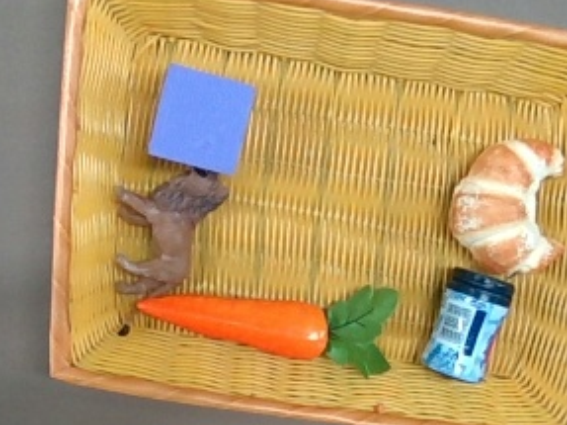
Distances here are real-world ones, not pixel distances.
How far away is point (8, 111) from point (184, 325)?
8.10 inches

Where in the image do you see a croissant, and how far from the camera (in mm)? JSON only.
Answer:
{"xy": [508, 206], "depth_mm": 546}

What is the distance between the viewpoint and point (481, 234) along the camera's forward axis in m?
0.55

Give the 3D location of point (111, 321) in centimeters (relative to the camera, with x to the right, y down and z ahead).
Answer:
(-12.8, 8.2, 56.3)

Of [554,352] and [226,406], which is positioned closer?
[226,406]

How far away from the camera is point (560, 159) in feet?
1.85

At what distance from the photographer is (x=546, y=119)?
586 mm

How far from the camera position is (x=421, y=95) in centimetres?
58.5

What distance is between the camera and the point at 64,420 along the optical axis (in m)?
0.58

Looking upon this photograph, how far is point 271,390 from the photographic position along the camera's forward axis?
0.54 meters

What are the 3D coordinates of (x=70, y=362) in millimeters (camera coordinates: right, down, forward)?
(-149, 105, 520)

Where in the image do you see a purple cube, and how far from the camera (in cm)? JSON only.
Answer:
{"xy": [202, 119], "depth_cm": 51.4}

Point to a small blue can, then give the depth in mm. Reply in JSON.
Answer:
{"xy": [469, 325], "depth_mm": 548}

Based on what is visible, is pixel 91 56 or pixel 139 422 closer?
pixel 91 56

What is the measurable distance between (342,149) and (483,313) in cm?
15.9

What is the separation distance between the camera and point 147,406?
23.03 inches

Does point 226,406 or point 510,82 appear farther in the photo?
point 510,82

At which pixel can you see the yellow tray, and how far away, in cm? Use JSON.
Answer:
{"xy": [342, 54], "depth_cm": 56.3}

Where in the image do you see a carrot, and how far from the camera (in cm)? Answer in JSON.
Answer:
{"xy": [242, 323], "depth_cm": 56.0}

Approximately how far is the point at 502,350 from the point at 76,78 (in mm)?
374

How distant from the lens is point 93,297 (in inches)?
21.47

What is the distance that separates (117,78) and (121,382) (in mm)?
215
